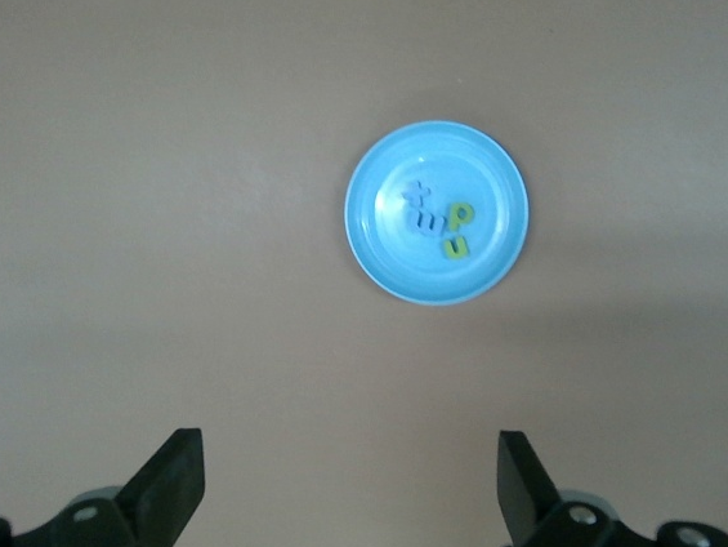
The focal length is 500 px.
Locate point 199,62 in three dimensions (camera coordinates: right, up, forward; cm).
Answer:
(-19.2, 24.5, 58.3)

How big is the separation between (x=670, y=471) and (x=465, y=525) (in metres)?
0.249

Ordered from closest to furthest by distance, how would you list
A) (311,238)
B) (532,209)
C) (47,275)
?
(532,209) < (311,238) < (47,275)

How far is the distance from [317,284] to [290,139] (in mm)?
171

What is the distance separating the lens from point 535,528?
11.0 centimetres

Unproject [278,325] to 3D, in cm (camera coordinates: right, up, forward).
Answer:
(-10.2, -6.3, 60.7)

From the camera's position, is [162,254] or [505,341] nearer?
[505,341]

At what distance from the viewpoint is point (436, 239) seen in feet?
1.855

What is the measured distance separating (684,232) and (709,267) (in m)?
0.048

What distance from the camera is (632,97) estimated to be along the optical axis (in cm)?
52.6

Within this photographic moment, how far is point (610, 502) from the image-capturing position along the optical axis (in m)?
0.580

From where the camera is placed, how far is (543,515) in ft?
0.364

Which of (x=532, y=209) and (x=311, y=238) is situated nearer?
(x=532, y=209)

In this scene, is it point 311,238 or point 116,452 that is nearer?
point 311,238

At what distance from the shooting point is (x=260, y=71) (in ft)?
1.887

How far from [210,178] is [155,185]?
0.230ft

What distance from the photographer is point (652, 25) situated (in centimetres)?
51.6

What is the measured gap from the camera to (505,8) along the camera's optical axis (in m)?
0.534

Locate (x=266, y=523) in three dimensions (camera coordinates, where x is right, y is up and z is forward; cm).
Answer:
(-12.5, -31.8, 64.0)

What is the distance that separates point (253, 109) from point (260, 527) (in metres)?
0.518

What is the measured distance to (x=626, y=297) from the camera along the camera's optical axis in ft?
1.808

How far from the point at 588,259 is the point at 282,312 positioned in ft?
1.178

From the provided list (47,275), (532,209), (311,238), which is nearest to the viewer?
(532,209)
